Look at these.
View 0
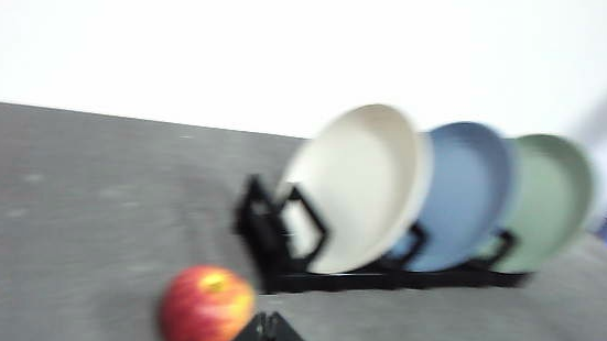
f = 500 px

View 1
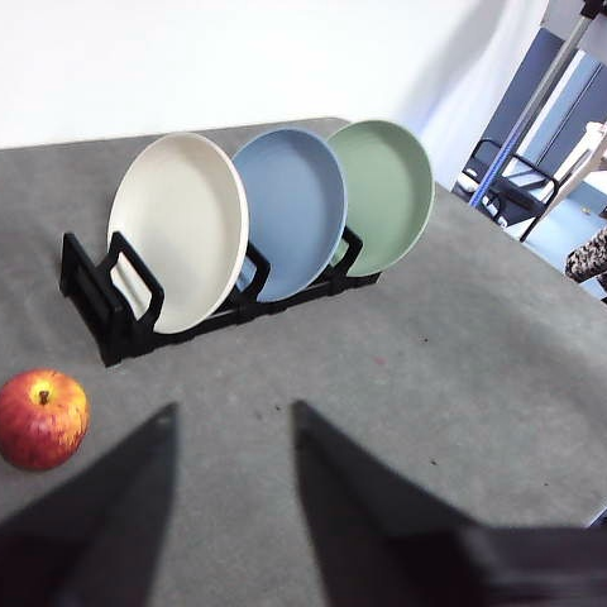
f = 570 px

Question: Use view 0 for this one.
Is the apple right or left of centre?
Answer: left

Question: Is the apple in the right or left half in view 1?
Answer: left

